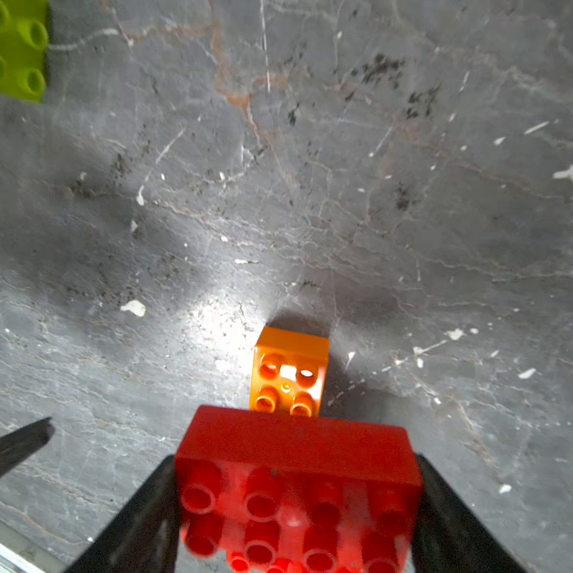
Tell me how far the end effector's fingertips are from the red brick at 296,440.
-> 0.013 m.
